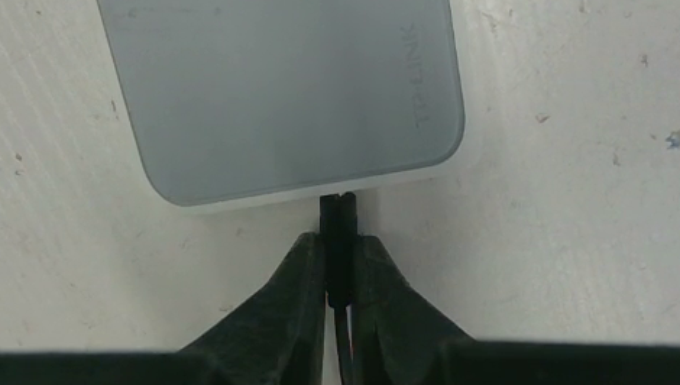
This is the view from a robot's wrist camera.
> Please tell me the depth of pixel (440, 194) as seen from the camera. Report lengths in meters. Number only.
0.147
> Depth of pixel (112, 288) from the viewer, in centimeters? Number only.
16.0
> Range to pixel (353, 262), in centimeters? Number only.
13.4
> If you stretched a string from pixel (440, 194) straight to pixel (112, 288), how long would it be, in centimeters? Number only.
8.5
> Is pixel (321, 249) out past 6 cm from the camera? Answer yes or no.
yes
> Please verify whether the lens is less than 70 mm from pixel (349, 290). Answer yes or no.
no
